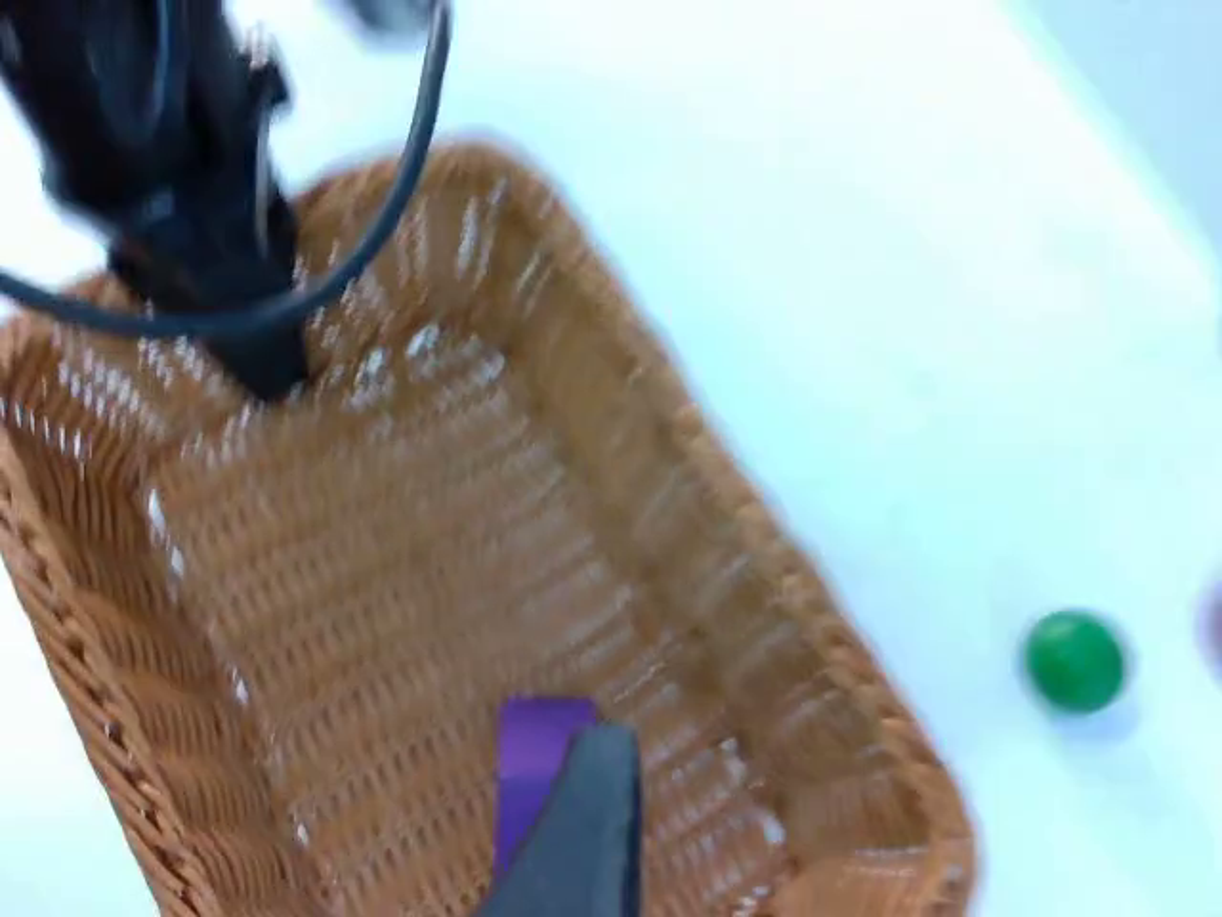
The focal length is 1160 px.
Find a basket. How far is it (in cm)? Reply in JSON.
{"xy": [291, 602], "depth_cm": 48.7}
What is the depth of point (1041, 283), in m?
0.61
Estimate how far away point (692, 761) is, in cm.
47.5
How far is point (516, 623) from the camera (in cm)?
49.4
